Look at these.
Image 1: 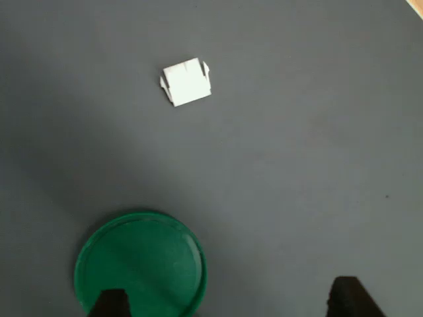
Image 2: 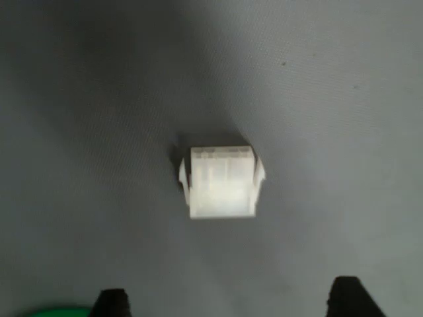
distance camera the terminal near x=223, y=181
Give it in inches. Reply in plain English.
The camera is 5.9 in from the terminal near x=223, y=181.
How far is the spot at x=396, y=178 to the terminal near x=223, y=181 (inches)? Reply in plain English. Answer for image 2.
They're about 2.9 in apart.
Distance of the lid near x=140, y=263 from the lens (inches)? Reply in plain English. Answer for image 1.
It's 10.8 in away.
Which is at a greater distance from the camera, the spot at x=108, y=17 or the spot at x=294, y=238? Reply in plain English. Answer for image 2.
It would be the spot at x=294, y=238.
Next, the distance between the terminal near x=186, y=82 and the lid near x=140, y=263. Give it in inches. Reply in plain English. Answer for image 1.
approx 5.0 in
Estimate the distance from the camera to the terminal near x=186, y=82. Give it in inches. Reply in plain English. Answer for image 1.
Looks like 10.1 in.
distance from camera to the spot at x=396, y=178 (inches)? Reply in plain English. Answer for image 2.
6.6 in or so.
